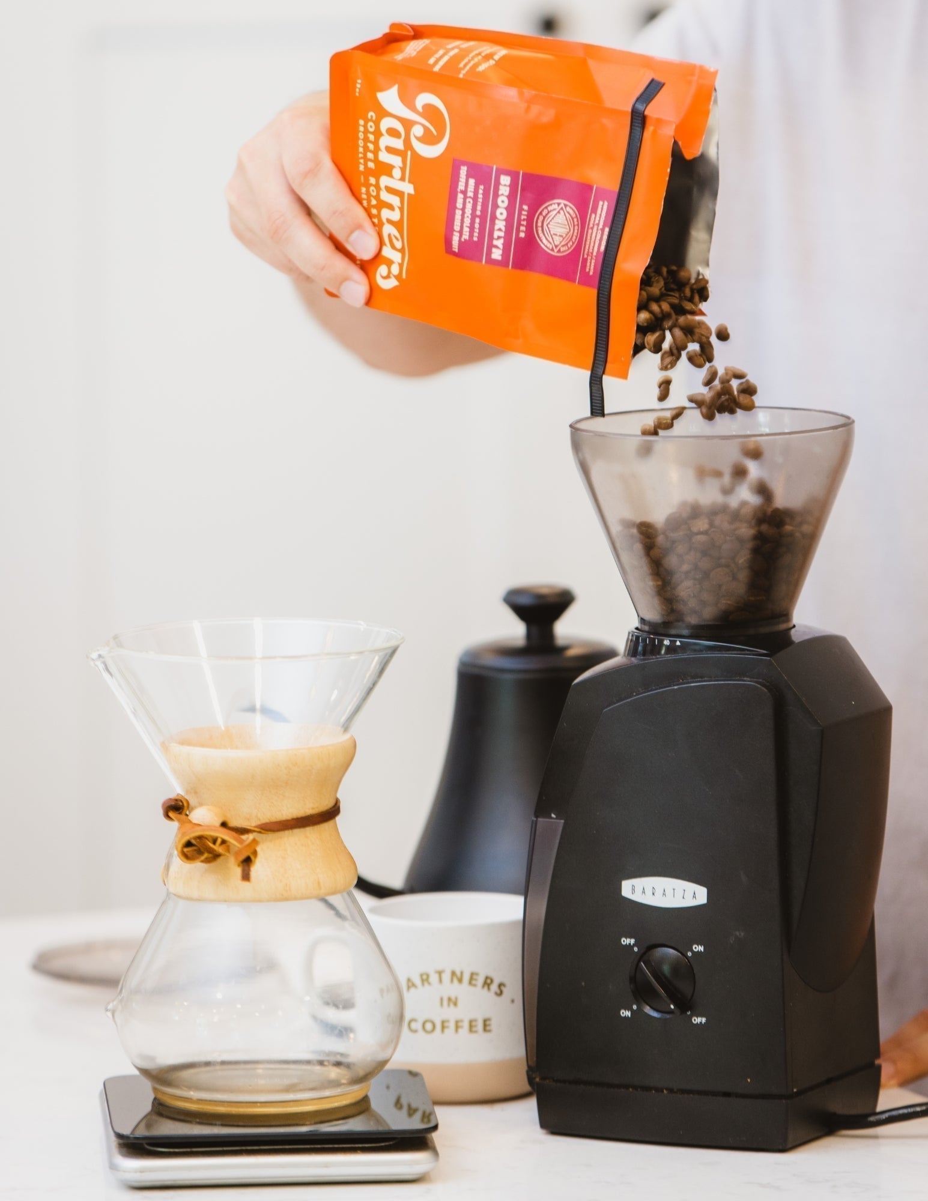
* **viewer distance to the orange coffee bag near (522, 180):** 1.034 m
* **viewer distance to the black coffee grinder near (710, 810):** 0.950 m
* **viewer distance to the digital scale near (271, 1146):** 0.904 m
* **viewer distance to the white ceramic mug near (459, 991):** 0.994 m
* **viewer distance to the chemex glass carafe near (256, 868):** 0.909 m
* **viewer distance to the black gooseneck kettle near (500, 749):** 1.132 m
